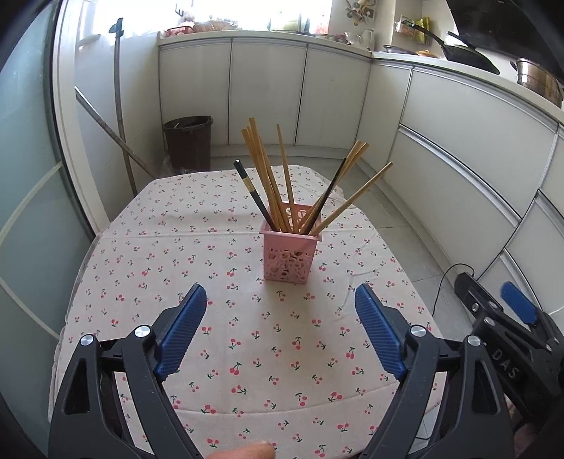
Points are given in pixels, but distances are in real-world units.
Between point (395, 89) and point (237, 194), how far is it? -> The real-world distance between point (237, 194) and point (395, 89) is approximately 970 mm.
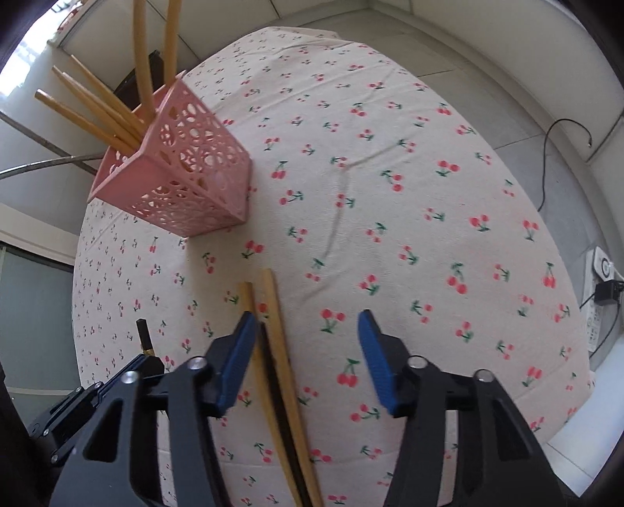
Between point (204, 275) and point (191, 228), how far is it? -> The real-world distance between point (191, 228) and point (204, 275) is approximately 40 mm.
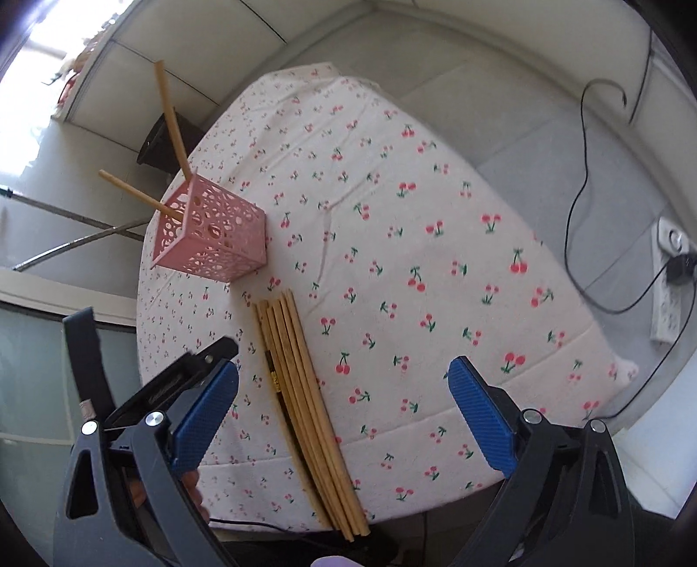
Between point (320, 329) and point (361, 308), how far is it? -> The real-world distance between point (361, 308) and point (320, 329) is approximately 41 mm.
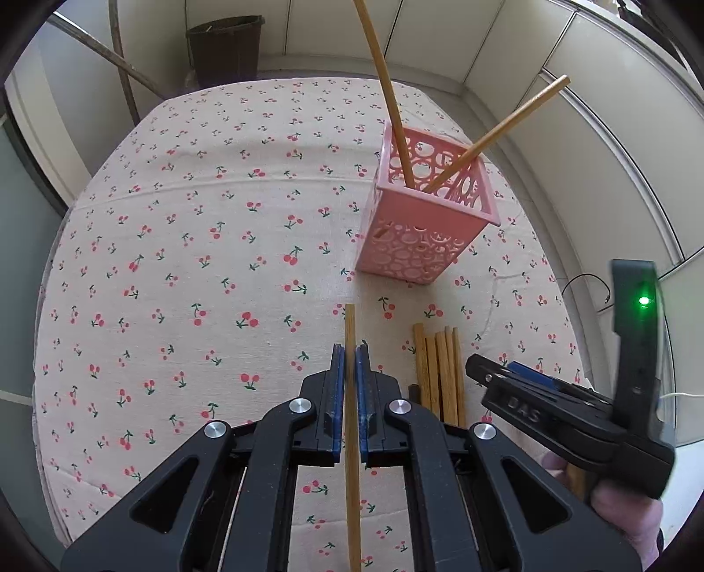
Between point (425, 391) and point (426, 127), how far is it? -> The real-world distance between point (426, 127) and point (425, 391) is approximately 345 mm.
